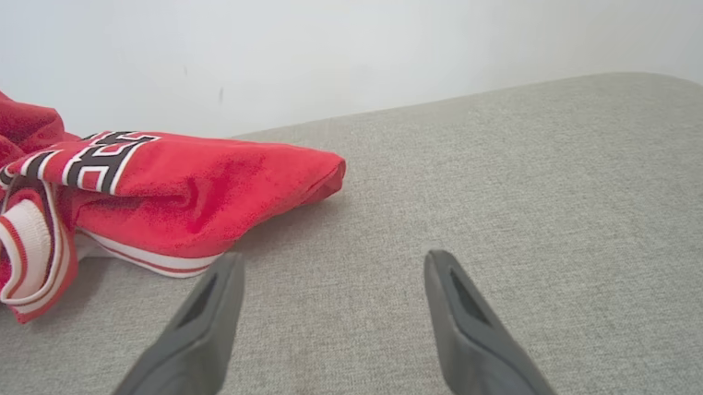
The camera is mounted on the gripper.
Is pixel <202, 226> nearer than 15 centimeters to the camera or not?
no
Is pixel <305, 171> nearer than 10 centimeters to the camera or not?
no
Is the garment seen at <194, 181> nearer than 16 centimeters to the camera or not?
no
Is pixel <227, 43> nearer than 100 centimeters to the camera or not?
yes
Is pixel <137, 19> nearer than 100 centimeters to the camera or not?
yes
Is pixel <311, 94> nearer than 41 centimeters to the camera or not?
no
